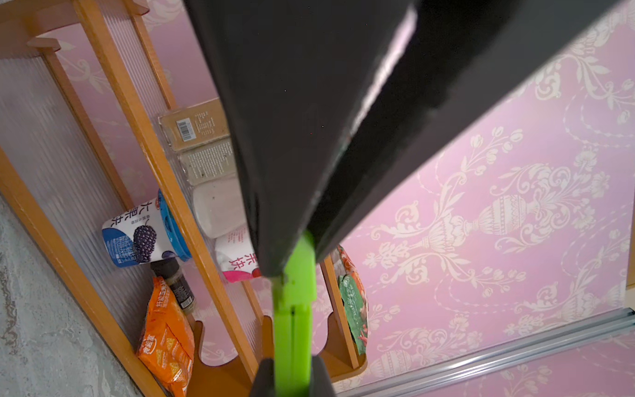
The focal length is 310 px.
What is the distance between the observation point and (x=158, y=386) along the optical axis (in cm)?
40.4

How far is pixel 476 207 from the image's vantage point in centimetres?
63.5

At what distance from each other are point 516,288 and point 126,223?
0.765 meters

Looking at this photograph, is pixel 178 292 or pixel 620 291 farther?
pixel 620 291

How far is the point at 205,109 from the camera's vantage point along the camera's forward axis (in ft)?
1.054

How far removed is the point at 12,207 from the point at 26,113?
0.109 meters

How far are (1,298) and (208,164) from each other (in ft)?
0.718

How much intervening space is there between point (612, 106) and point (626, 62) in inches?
2.76

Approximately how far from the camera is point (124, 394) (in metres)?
0.368

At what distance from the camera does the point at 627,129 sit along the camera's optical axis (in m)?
0.646

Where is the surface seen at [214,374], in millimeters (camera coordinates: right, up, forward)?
(-161, -253, 468)

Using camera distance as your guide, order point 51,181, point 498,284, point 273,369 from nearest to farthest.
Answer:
1. point 273,369
2. point 51,181
3. point 498,284

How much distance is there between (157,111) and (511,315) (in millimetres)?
805

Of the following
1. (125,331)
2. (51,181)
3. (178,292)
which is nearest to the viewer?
(51,181)

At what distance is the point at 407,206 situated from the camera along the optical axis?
60.6 cm

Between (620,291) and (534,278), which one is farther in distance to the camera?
(620,291)

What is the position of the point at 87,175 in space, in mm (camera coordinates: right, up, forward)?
(-320, 30, 401)

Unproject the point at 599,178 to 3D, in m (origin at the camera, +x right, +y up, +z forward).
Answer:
(0.547, 0.037, 0.668)

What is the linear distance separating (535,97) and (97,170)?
732mm

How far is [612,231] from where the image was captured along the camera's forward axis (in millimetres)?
713

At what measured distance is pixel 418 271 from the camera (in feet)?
2.161

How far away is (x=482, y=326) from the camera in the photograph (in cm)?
74.0

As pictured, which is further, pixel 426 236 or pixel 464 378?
pixel 464 378
